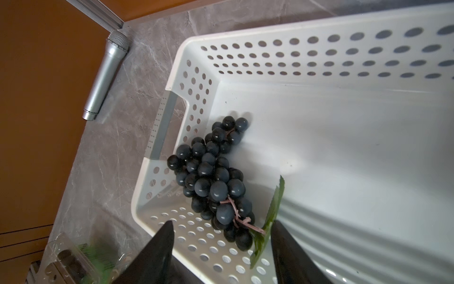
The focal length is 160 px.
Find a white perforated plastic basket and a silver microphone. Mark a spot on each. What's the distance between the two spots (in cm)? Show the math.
White perforated plastic basket: at (339, 88), depth ≈ 18.0 cm
Silver microphone: at (117, 44), depth ≈ 40.0 cm
Difference across the image ≈ 42.9 cm
Depth difference = 40.0 - 18.0 = 22.0 cm
Distance = √(difference across the image² + depth difference²) = √(42.9² + 22.0²) = 48.2 cm
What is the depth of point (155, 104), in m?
0.336
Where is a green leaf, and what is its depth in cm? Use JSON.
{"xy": [260, 240], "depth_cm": 14.5}
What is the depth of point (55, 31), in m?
0.422
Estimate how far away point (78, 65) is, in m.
0.470
